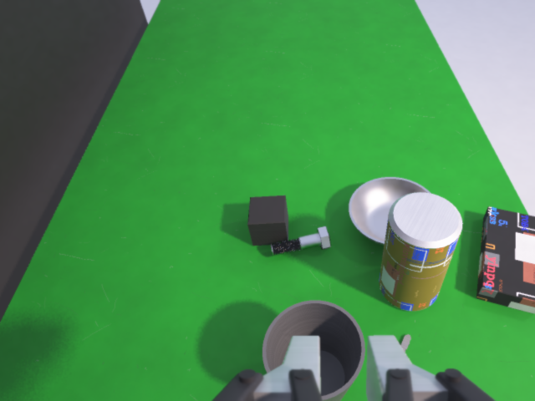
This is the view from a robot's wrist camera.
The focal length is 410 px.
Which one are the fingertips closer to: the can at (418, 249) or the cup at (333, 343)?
the can

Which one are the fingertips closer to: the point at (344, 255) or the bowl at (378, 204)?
the point at (344, 255)

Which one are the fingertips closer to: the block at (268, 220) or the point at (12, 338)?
the block at (268, 220)

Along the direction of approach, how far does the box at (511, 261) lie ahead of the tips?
29.8 cm

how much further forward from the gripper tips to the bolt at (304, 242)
33.6 cm

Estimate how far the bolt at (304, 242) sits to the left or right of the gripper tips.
left 2.2 cm

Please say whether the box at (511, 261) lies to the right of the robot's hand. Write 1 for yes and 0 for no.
1

